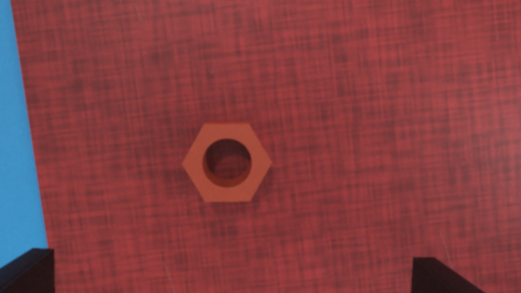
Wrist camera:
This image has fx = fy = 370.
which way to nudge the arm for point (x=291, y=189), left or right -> right
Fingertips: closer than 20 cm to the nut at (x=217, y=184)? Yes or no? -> yes
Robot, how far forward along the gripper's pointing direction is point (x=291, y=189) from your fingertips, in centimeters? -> 9.1 cm
